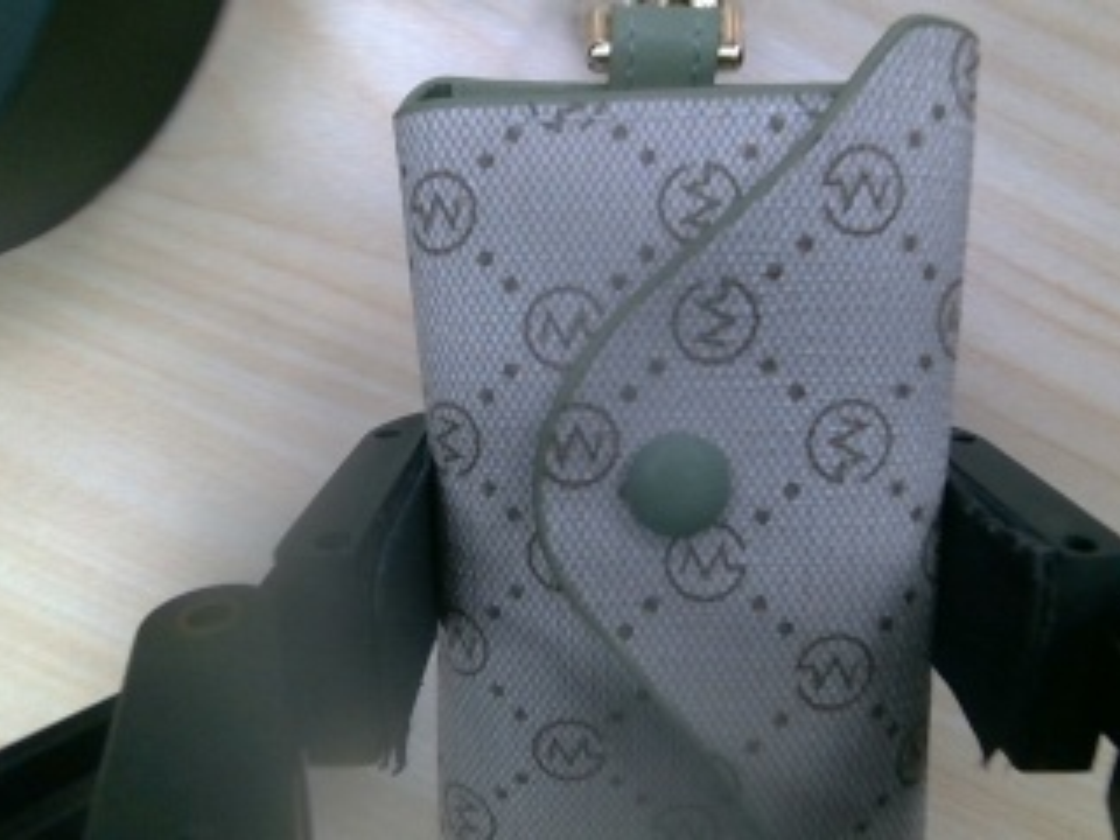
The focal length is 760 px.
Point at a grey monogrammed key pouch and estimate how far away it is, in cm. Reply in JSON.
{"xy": [687, 246], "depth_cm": 7.2}
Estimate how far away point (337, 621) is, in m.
0.07
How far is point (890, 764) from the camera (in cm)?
8.2
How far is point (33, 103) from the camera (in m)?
0.10
